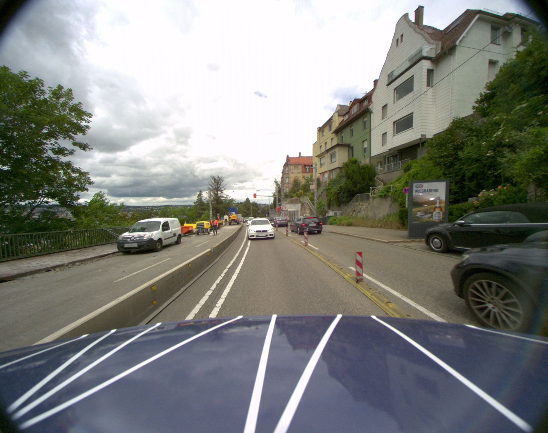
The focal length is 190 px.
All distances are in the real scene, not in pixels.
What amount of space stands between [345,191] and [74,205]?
2368 centimetres

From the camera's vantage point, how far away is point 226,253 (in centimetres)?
917

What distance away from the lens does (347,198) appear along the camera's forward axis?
2297 cm

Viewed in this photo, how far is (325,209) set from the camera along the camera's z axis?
2654cm

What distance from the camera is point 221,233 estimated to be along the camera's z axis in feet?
68.4

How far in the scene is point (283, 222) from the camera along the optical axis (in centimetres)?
2496

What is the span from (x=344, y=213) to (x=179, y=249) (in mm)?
20348

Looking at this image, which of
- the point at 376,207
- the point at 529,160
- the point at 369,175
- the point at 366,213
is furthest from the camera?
the point at 369,175

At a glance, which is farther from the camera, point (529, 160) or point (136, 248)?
point (136, 248)

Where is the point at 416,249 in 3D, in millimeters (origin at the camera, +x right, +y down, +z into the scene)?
(5539, 1200, 7540)

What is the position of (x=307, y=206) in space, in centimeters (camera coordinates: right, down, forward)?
(553, -204, 3314)

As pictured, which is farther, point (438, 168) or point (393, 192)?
point (393, 192)

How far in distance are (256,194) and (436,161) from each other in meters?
32.6

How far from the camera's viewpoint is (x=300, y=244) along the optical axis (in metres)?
10.5

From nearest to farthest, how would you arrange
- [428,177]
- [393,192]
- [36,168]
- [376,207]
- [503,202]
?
[503,202] < [36,168] < [428,177] < [393,192] < [376,207]

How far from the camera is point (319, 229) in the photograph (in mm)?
13474

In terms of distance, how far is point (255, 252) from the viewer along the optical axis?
913 cm

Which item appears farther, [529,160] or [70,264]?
[70,264]

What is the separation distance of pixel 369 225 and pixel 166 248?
14.9 meters

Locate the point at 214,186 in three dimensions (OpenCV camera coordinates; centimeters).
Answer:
(-2113, -1126, 6767)

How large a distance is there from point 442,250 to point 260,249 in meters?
7.11

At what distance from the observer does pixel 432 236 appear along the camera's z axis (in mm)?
6571

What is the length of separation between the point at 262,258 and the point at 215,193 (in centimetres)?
6292
